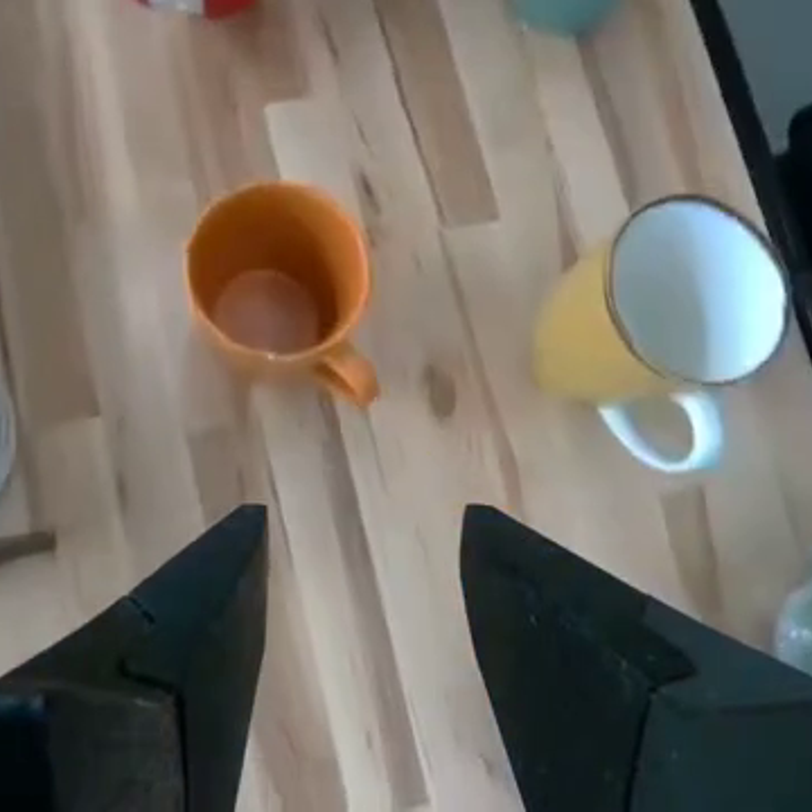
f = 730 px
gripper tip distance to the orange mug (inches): 13
